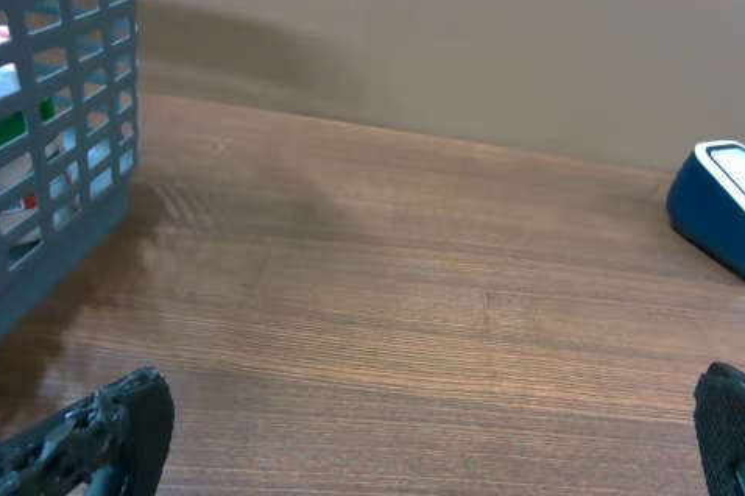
How far forward, along the gripper's axis, is the scanner near x=741, y=211 from the tips of the jaws?
32.7 cm.

Need the left-right offset of the scanner near x=741, y=211 wrt the fingertips.
Right by 26.8 cm.

